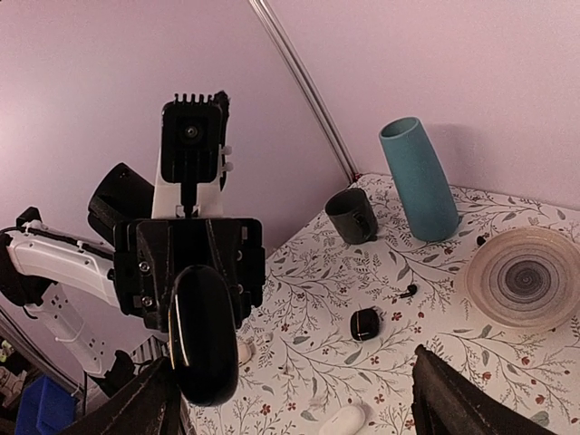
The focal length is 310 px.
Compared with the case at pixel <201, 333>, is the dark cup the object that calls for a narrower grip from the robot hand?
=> no
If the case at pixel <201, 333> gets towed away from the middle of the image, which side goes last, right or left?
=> right
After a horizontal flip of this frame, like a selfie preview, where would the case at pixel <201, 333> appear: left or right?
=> right
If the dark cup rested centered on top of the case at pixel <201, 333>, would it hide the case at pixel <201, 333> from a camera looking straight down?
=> yes
